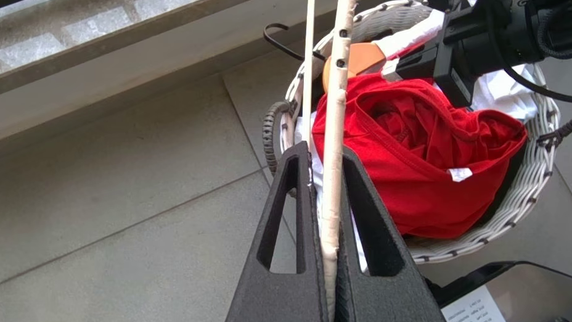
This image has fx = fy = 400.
The photo places the surface at (132, 178) at a depth of 87.1 centimeters.
The actual distance between the surface at (132, 178) and the surface at (465, 148) is close to 67.9 centimeters.
Seen from the camera, the surface at (225, 189) lies at a depth of 88.0 centimeters.
From the lens, the surface at (5, 250) is about 82.5 centimeters away.
From the camera's viewpoint, the closer of the surface at (123, 301) and the surface at (465, 148) is the surface at (465, 148).
The surface at (556, 3) has a depth from the camera of 33.8 centimeters.
